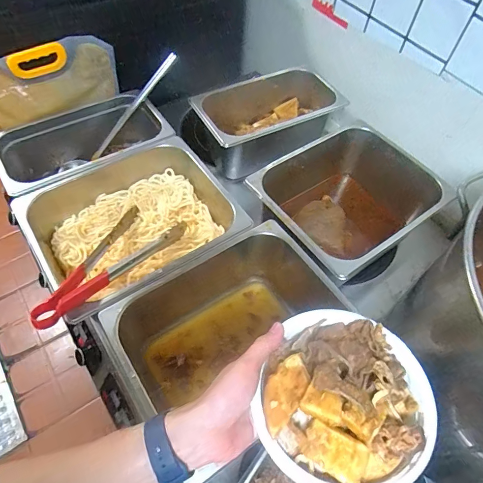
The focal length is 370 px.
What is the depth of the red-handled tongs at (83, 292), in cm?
59.5
